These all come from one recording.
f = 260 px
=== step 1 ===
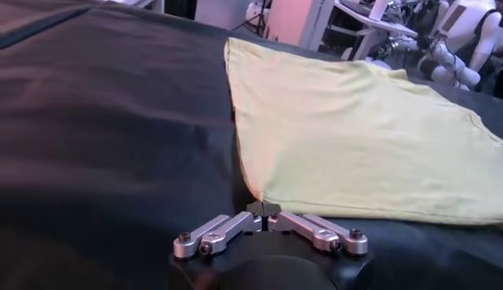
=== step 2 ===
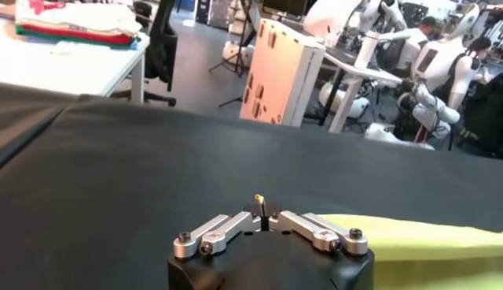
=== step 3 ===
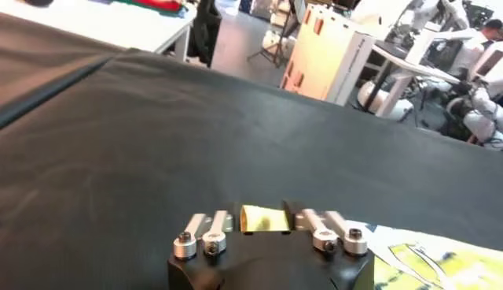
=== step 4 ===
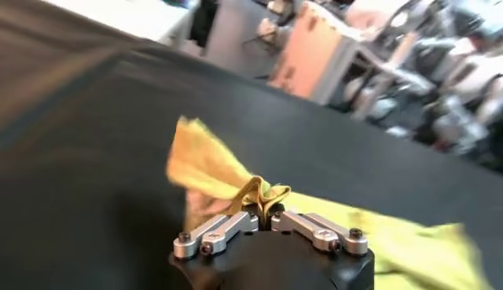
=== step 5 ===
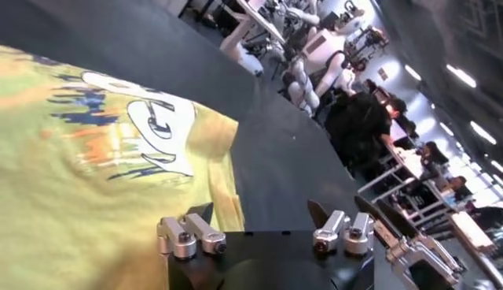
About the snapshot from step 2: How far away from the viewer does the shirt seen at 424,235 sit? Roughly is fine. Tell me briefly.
Close to 26cm.
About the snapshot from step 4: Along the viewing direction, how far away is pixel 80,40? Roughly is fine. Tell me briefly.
About 48cm.
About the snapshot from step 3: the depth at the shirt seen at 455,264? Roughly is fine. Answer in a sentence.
It's about 26cm away.
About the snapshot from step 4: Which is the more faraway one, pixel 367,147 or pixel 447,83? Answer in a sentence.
Pixel 447,83 is more distant.
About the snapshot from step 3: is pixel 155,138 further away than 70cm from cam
nope
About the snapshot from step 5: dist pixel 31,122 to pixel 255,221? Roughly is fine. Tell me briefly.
23cm
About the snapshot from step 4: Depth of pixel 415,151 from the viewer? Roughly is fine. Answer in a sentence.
Pixel 415,151 sits about 68cm away.
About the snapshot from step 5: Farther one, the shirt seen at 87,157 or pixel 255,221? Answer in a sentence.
Pixel 255,221 is the farther one.
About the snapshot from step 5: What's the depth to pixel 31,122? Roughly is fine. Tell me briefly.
Maybe 18cm.
